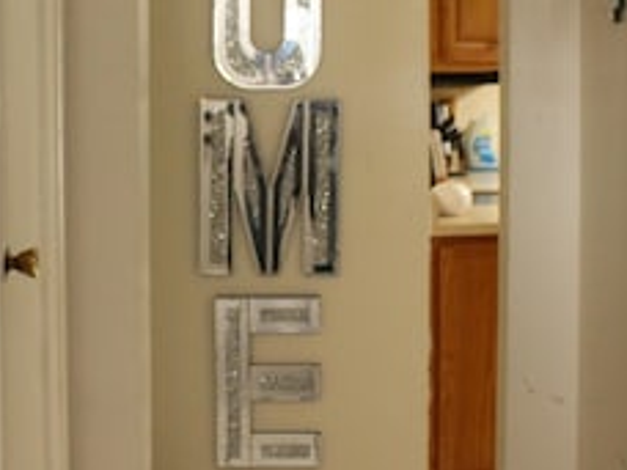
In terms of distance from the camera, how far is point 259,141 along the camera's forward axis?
3731 mm

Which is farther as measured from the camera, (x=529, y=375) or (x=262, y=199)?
(x=262, y=199)

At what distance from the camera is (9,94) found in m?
2.32

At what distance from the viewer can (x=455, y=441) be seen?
13.1 feet

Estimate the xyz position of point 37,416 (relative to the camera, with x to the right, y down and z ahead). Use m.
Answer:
(-0.57, 0.37, 2.54)

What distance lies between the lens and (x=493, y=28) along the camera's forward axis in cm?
424

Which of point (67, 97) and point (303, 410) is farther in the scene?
point (303, 410)

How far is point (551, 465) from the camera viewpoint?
2.92 metres

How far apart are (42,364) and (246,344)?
1276 millimetres

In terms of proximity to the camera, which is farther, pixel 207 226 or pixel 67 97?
pixel 207 226

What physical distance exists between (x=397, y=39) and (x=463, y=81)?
0.91 metres

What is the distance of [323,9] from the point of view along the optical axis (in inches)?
146

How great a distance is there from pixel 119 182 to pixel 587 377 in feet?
3.69

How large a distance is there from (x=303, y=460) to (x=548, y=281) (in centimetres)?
128

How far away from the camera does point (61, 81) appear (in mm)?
2680

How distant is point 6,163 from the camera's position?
89.1 inches

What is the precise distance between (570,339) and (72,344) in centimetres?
113

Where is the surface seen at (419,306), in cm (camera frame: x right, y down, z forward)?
(32, 21, 386)

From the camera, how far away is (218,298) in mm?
3773

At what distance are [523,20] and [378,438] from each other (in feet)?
5.13

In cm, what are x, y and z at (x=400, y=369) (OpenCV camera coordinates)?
(26, 41, 386)
